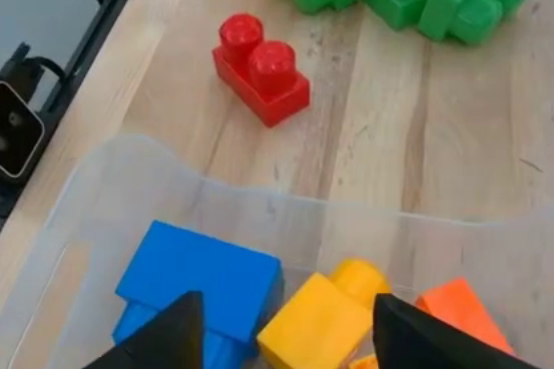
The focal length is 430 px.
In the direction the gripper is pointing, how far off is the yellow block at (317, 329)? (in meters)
0.049m
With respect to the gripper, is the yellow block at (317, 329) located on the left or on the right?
right
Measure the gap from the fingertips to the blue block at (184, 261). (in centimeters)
8.7cm
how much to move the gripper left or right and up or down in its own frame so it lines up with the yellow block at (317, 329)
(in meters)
right: 0.015m and down: 0.037m
